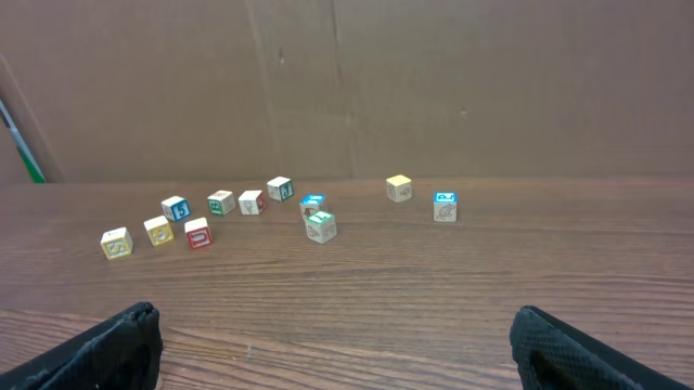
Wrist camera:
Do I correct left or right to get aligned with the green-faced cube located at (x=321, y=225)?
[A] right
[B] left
[B] left
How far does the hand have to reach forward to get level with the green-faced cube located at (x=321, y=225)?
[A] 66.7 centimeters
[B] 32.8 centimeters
[B] 32.8 centimeters
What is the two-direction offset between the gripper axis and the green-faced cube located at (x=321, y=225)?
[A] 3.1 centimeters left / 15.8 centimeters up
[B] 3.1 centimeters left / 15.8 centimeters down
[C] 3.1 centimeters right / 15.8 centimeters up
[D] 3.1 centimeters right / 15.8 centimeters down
[B] 3.1 centimeters left / 15.8 centimeters down
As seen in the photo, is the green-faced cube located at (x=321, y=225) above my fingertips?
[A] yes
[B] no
[A] yes
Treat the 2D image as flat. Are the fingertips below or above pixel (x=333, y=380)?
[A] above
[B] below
[A] above
